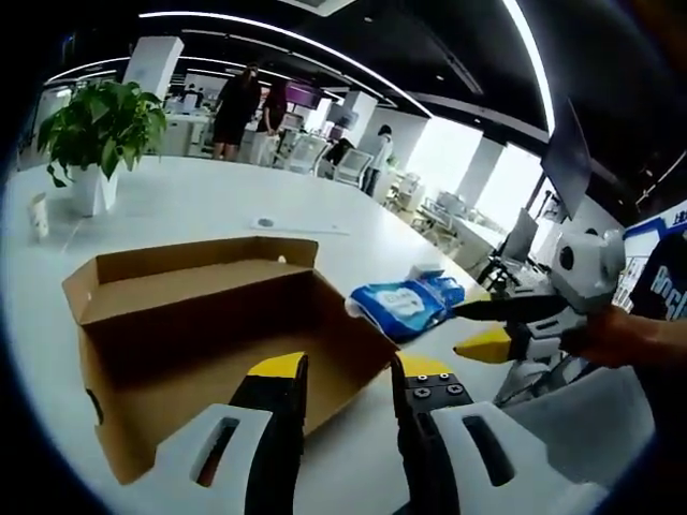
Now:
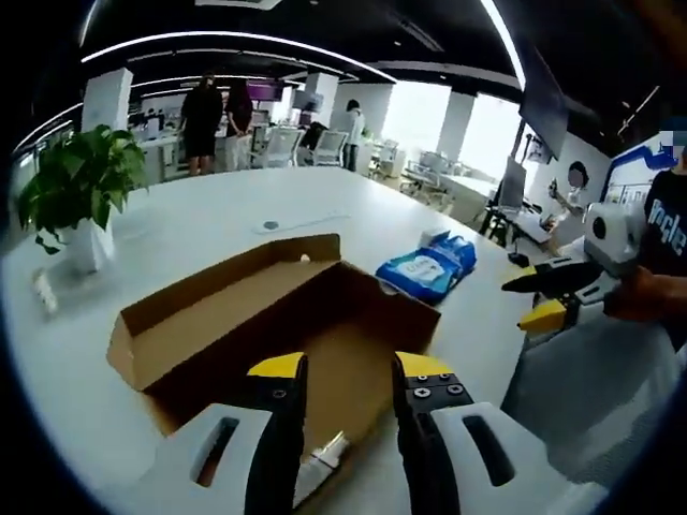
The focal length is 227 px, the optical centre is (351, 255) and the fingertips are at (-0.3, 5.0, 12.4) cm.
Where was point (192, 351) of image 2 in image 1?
[140, 307]
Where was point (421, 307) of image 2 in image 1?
[380, 337]
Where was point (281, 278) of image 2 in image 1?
[253, 271]
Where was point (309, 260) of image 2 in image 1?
[285, 262]
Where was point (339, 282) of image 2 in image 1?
[306, 291]
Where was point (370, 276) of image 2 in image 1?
[338, 292]
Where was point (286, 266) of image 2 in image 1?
[262, 263]
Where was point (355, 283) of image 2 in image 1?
[321, 296]
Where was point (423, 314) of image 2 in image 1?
[381, 346]
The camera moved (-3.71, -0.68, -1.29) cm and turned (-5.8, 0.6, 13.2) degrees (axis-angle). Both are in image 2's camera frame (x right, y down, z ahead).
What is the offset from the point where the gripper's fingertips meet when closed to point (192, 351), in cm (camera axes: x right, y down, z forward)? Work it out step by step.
Match in image 1: (140, 307)
Lens distortion: too large to triangulate
Estimated depth: about 15.4 cm
Right of the camera: about -14.4 cm
Down from the camera: about 8.6 cm
From the fingertips = (right, down, depth) - fingertips = (-14.4, 8.6, 15.4) - (-0.3, 5.0, 12.4) = (-14.1, 3.6, 3.0) cm
Is that point where the fingertips would close? no
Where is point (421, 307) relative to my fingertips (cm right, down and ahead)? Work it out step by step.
Match in image 1: (380, 337)
Lens distortion: small
Corrected for the turn = (380, 337) rotated by (5.8, -0.6, -13.2) degrees = (392, 304)
Disparity in x = 392 - 421 = -29 px
Pixels from centre = 392 - 351 = 41 px
Depth = (focal length * move right - pixels from centre * move ahead) / disparity = (227 * (-3.71) - 41 * (-1.29)) / (-29) = (-842.17 - (-52.89)) / (-29) = -789.28 / (-29) = 27.2 cm
Right of the camera: about 8.8 cm
Down from the camera: about 6.5 cm
From the fingertips = (right, down, depth) - fingertips = (8.8, 6.5, 27.2) - (-0.3, 5.0, 12.4) = (9.1, 1.5, 14.8) cm
Is that point where the fingertips would close? no
